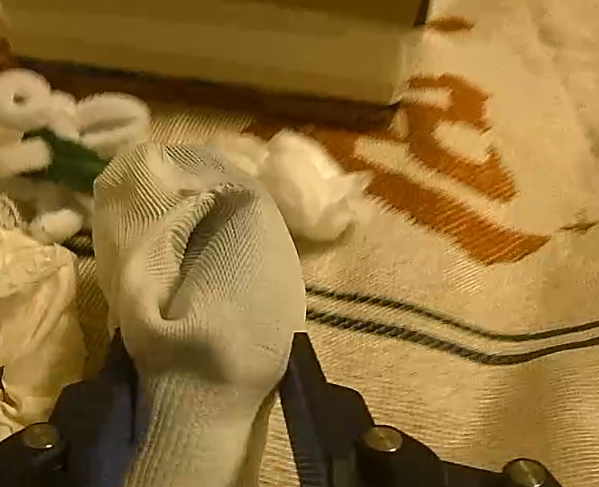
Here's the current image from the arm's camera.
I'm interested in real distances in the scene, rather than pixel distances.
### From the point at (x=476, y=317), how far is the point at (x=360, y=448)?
About 12.2 cm.

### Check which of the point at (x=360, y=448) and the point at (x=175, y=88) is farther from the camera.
The point at (x=175, y=88).

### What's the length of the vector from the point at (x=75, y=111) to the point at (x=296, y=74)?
About 10.7 cm.

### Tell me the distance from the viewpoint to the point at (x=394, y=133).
About 24.8 cm.

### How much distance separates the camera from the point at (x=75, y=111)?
About 15.7 cm.

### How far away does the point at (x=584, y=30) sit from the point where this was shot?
About 30.4 cm.

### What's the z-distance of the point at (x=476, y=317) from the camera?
About 18.6 cm.

